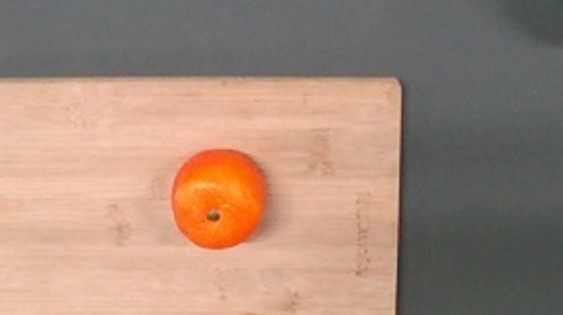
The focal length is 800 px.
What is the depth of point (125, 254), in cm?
61.5
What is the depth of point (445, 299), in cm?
62.6
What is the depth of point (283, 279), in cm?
61.4
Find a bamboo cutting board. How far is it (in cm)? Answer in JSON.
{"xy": [91, 277], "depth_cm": 62.1}
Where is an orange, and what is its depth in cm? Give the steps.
Location: (220, 189)
Opposite edges: (220, 150), (220, 248)
Apparent span = 248 - 150 = 98 px
Actual span ≈ 6.9 cm
Distance from the camera = focal length * actual span / apparent span = 800 * 6.9 / 98 = 56.3 cm
